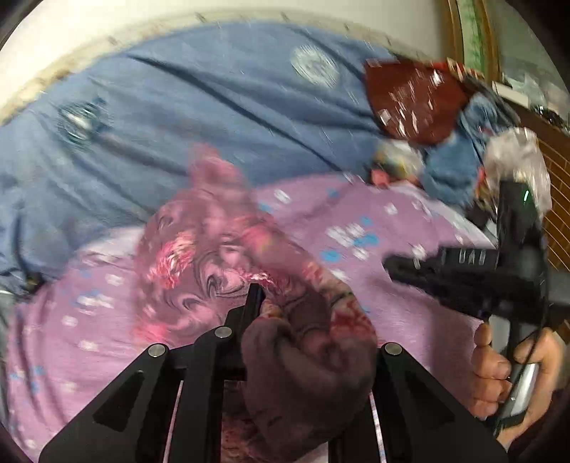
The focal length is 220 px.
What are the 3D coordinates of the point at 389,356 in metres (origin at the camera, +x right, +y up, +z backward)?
(0.041, -0.044, -0.061)

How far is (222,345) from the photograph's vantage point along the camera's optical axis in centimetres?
7.0

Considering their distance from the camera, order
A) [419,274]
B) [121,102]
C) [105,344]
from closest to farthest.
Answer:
[419,274], [105,344], [121,102]

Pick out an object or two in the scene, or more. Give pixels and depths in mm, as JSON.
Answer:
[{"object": "blue bedsheet", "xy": [213, 106], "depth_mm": 367}, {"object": "purple flowered sheet", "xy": [392, 221], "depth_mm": 359}]

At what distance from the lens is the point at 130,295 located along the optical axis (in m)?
0.272

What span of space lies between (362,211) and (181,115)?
0.391m

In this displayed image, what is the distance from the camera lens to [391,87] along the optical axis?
41.9 centimetres

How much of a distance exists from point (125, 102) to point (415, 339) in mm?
604

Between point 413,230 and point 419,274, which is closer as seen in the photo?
point 419,274

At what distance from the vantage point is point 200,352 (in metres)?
0.064

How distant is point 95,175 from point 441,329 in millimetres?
614

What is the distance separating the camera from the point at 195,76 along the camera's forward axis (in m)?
0.326

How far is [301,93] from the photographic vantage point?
39.4 centimetres

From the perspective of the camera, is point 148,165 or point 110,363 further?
point 148,165

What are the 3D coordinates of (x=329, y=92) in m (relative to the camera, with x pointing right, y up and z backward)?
(0.133, 0.336, -0.435)

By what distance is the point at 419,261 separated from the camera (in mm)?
150

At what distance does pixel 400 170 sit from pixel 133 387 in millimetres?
588

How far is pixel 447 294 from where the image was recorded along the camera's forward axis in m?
0.154
